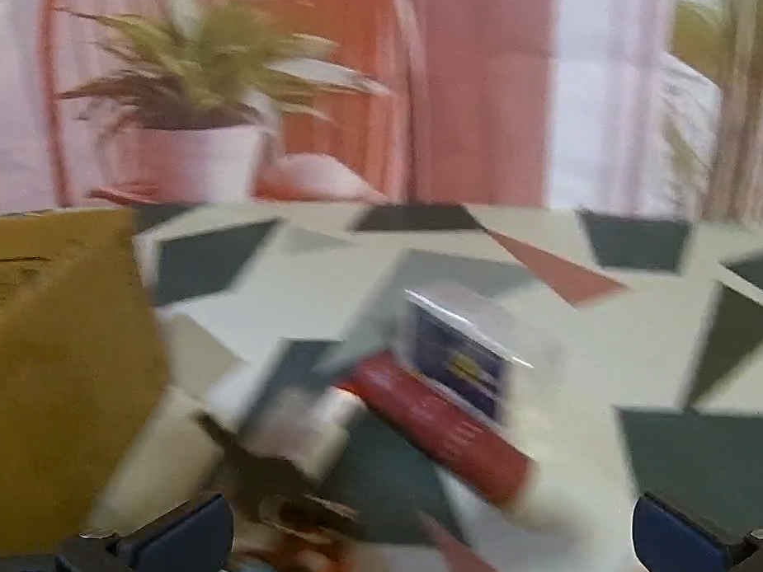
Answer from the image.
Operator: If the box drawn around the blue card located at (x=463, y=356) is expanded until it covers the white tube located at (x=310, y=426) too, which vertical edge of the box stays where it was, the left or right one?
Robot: Right.
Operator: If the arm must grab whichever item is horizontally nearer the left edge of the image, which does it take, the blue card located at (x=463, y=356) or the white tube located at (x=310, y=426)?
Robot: The white tube.
